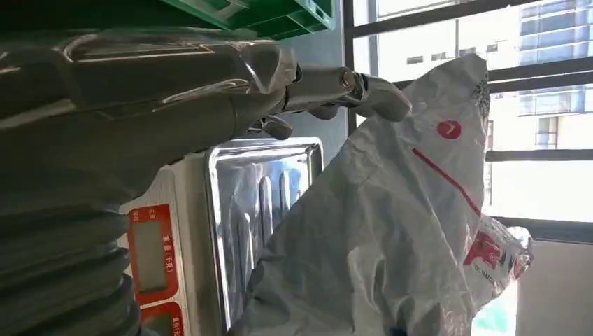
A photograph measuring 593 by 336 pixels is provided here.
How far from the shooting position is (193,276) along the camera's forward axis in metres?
0.204

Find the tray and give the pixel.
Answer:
(265,189)

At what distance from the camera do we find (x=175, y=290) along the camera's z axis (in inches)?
7.77

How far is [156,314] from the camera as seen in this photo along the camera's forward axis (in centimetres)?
19.1

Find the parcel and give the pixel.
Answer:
(391, 231)

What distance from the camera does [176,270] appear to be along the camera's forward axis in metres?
0.197

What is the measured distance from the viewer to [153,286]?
0.190 m

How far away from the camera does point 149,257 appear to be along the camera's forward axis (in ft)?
0.615
